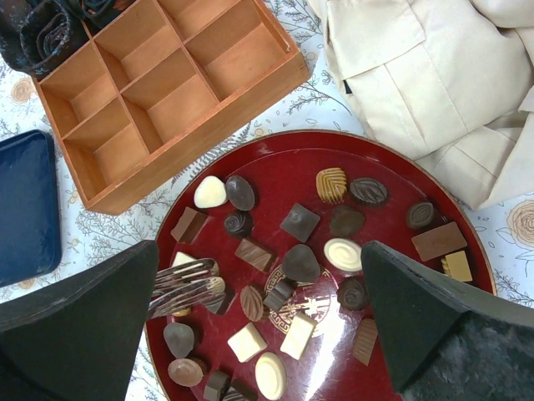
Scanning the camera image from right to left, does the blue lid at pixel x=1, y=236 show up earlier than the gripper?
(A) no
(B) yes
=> A
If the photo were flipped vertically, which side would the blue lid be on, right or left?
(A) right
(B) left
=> B
